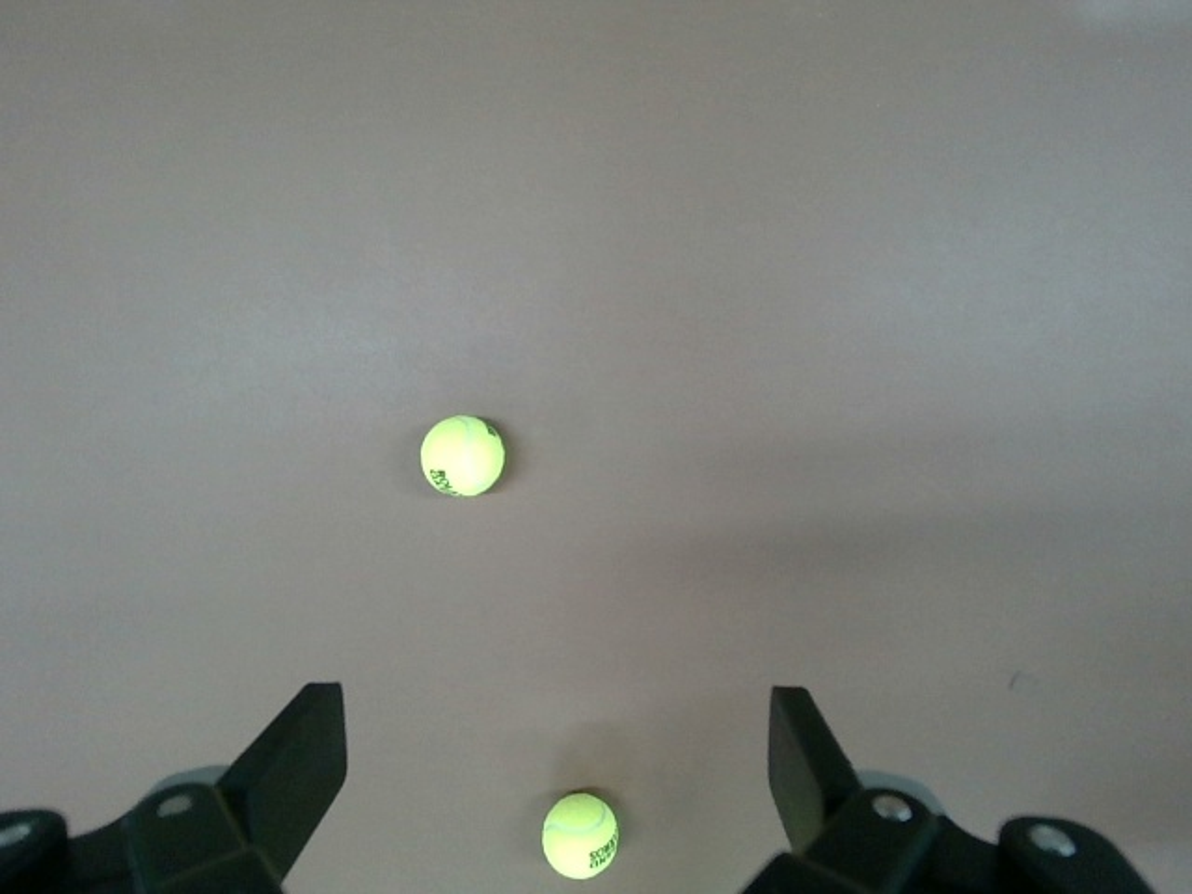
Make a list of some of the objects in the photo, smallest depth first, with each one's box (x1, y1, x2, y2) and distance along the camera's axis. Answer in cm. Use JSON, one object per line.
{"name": "yellow tennis ball", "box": [421, 415, 505, 497], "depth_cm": 58.1}
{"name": "yellow tennis ball", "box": [542, 792, 618, 879], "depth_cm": 62.3}

